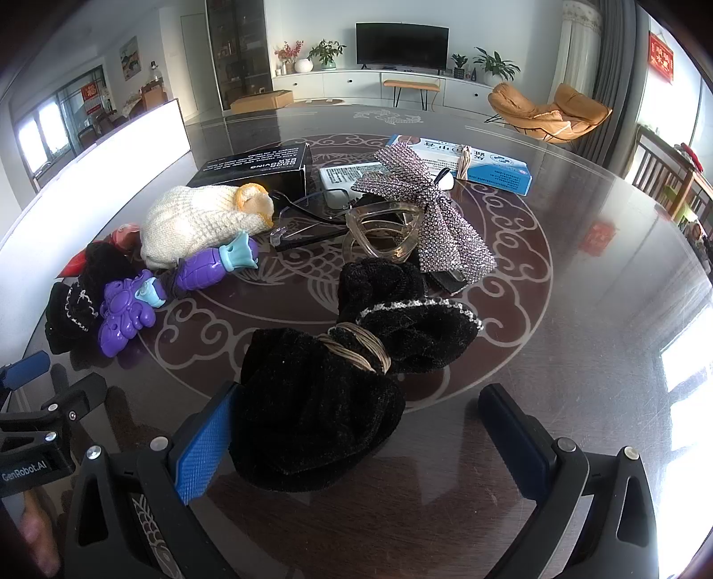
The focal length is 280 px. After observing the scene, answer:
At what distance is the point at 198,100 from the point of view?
8.947 ft

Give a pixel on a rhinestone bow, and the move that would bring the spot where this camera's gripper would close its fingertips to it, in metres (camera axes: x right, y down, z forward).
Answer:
(428, 214), offset (0.030, -0.079, -0.007)

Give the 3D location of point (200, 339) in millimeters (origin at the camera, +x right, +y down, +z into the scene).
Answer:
(-87, 19, 130)

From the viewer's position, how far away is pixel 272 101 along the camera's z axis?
206.7cm

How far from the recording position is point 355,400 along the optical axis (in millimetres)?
85

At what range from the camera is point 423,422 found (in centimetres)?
10.6

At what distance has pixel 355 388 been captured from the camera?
87mm

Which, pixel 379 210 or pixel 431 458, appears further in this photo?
pixel 379 210

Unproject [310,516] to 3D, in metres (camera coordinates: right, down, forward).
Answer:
(-0.020, 0.082, 0.082)

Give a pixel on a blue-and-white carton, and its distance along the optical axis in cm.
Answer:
(468, 163), 21.2 cm

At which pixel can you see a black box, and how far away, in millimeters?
(259,167), 181 millimeters

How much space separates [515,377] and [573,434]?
4.6cm

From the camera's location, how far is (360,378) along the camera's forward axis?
0.289ft

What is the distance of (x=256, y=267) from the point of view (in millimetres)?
153

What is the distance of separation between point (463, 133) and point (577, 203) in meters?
0.197

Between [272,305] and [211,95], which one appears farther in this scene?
[211,95]

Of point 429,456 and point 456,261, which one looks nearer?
point 429,456

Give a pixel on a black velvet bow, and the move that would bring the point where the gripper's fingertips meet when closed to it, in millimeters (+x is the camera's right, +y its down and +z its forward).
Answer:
[339, 379], offset (-8, -13, -43)

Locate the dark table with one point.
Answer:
(579, 334)

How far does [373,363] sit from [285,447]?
4.2cm

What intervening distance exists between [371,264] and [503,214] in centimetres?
14.9

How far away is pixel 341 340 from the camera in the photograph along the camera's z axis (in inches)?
3.84
